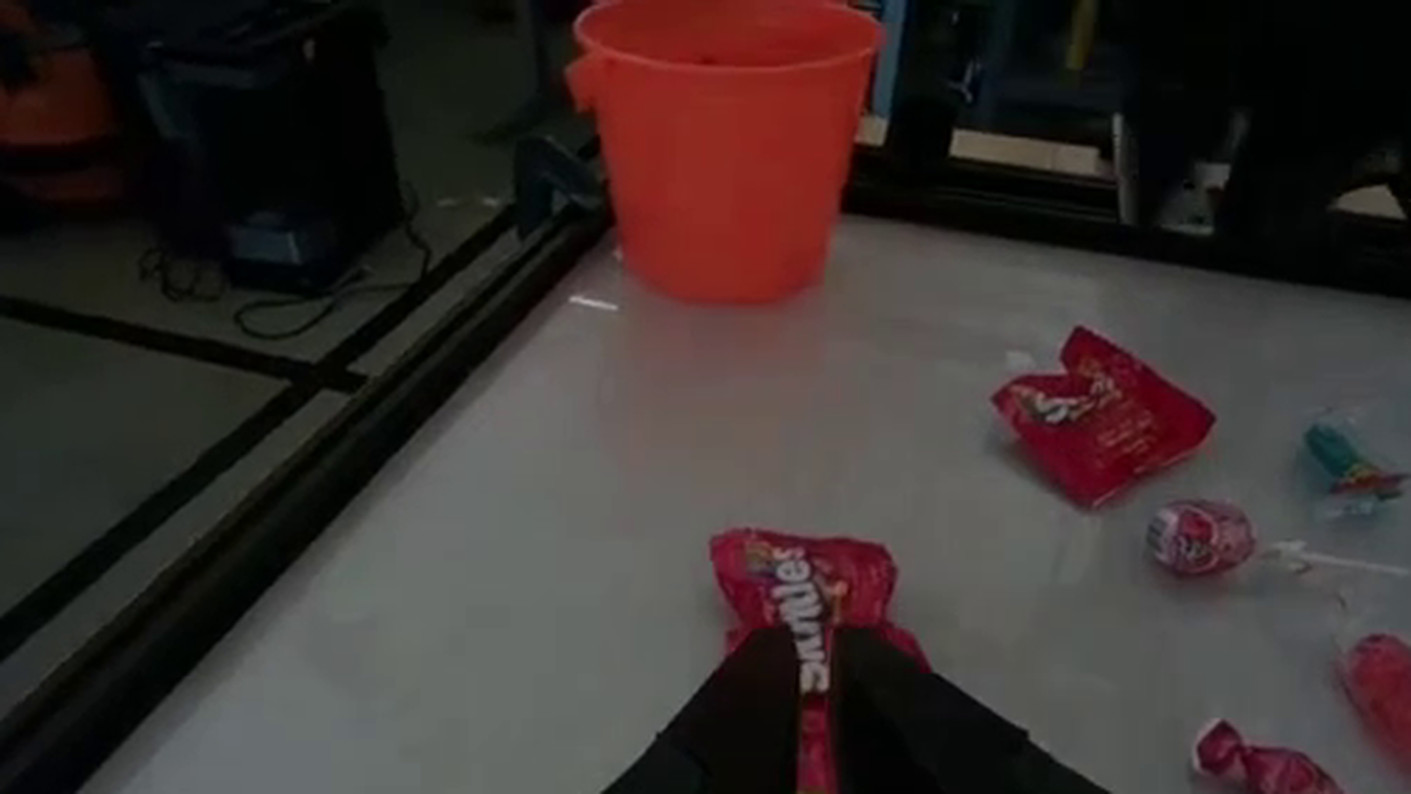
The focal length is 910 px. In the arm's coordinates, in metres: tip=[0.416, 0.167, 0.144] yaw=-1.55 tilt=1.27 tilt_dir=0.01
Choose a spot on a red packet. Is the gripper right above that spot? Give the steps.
Red packet: pixel (803, 607)
Spot straight below the gripper: below the image
Error right in the image ≈ 0.012 m
Error up in the image ≈ 0.130 m
Image right, in the arm's axes = (cos(yaw), sin(yaw)) = (cos(-1.55), sin(-1.55)) = (0.021, -1.000)
Image up, in the arm's axes = (-sin(yaw), cos(yaw)) = (1.000, 0.021)
Move = error right × image right + error up × image up = 0.012 × (0.021, -1.000) + 0.130 × (1.000, 0.021) = (0.130, -0.009) m
Target = tip + move = (0.416, 0.167) + (0.130, -0.009) = (0.546, 0.158) m
Distance to move = √(0.130² + (-0.009)²) = 0.130 m
Lined up (within 0.02 m)? 0.130 ≥ 0.02, so no
